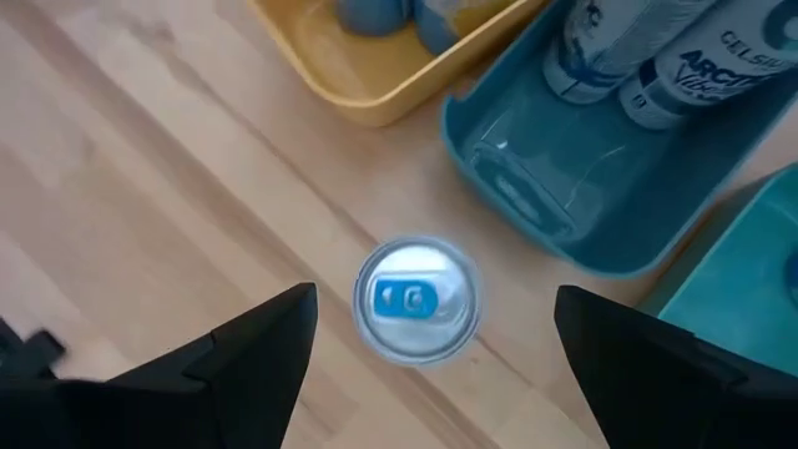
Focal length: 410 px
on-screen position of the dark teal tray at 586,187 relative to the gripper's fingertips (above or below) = above
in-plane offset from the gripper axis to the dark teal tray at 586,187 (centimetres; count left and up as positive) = -12, -2
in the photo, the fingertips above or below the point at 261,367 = above
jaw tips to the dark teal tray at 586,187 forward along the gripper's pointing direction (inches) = 7
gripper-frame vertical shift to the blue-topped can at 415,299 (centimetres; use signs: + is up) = -3
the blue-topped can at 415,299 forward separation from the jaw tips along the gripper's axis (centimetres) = 4
